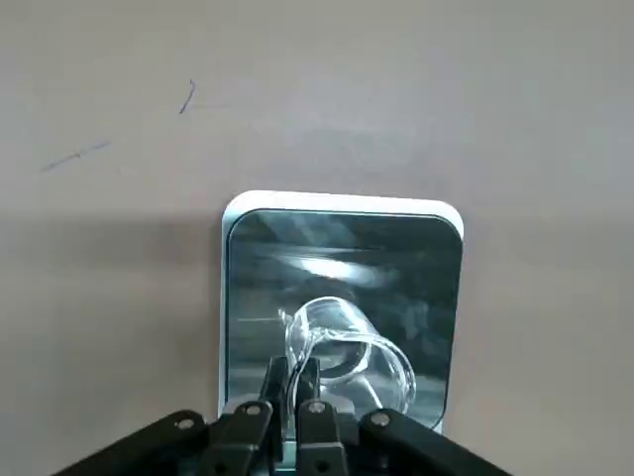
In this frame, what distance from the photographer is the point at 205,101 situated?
226 millimetres

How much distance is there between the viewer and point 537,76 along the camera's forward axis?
0.793ft

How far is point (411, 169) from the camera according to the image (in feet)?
0.796

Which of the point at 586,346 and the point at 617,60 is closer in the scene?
the point at 617,60

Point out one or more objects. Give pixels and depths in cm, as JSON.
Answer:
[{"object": "scale", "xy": [260, 288], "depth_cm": 21.8}]

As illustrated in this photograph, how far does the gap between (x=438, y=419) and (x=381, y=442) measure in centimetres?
16.4

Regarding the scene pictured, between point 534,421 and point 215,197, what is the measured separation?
0.274 metres

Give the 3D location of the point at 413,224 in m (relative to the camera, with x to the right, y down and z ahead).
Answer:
(0.054, -0.009, 0.217)

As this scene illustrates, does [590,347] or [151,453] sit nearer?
[151,453]

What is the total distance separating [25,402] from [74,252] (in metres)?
0.103

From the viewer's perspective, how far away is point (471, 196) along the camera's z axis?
24.9 centimetres

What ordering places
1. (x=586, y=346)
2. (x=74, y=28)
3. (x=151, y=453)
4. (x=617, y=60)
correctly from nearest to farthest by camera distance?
(x=151, y=453) < (x=74, y=28) < (x=617, y=60) < (x=586, y=346)

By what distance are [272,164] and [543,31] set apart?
7.42 inches

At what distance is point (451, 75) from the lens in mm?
237

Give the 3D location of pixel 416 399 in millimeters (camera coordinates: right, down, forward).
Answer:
(60, 97, 233)

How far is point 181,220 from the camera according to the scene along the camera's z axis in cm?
23.5

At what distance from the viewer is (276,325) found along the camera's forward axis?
22.1 centimetres

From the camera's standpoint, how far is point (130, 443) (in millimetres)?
95
